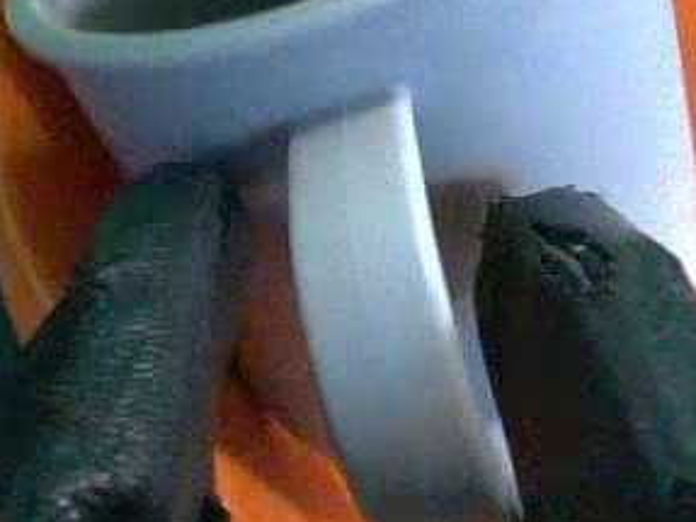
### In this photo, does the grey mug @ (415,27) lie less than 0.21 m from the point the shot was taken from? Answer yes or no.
Yes.

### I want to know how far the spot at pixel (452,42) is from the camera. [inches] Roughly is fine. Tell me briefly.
The spot at pixel (452,42) is at a depth of 4 in.

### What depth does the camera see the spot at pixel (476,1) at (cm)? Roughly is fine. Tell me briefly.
The camera is separated from the spot at pixel (476,1) by 9 cm.

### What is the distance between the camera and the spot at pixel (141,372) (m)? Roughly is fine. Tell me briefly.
Measured from the camera, the spot at pixel (141,372) is 0.07 m away.

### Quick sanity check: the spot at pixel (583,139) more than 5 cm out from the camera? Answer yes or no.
Yes.

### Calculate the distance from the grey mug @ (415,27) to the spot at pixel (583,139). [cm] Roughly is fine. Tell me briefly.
The grey mug @ (415,27) and the spot at pixel (583,139) sit about 3 cm from each other.

